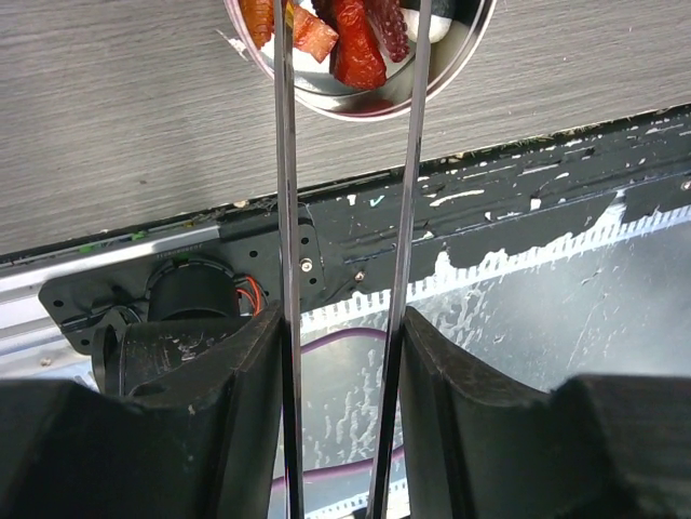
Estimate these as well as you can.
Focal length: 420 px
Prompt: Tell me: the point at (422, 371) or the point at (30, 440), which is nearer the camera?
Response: The point at (30, 440).

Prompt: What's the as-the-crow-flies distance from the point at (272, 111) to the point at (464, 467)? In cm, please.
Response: 25.7 cm.

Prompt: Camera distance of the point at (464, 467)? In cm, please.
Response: 6.4 cm.

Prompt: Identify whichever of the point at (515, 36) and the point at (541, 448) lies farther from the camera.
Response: The point at (515, 36).

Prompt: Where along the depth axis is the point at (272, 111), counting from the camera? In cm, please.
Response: 27.6 cm.

